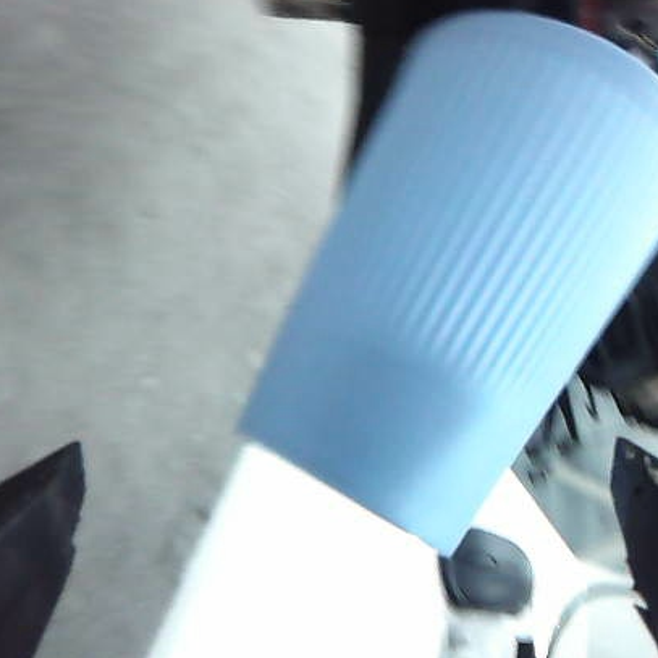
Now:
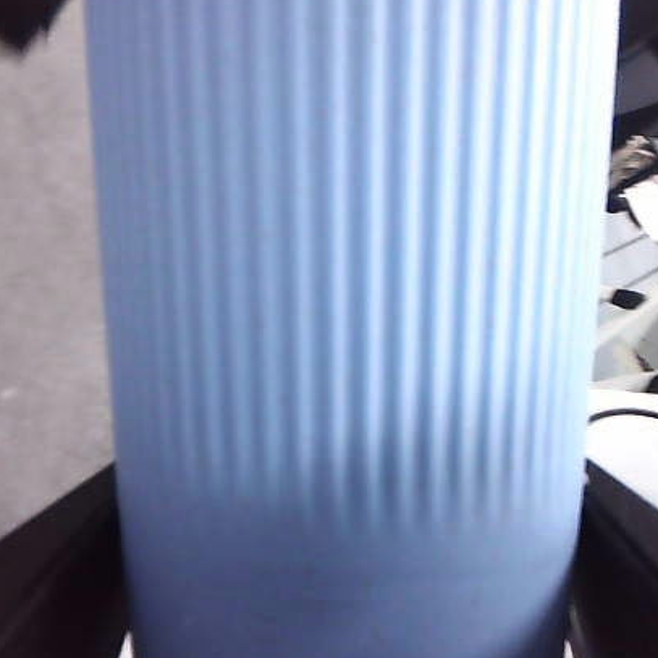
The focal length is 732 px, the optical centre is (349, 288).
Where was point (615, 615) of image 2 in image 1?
on the gripper
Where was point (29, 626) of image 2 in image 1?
on the gripper
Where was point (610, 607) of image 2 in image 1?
on the gripper
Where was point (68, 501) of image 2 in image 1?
on the gripper
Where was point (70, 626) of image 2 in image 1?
on the gripper
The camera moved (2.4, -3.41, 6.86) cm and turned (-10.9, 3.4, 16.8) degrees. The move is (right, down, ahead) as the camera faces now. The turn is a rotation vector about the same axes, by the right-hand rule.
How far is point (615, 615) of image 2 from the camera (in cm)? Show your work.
Same point in image 1: it moves with the camera, so can't triangulate
Estimated depth ≈ 9.2 cm
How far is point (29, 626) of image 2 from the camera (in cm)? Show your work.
Same point in image 1: it moves with the camera, so can't triangulate
Estimated depth ≈ 7.9 cm
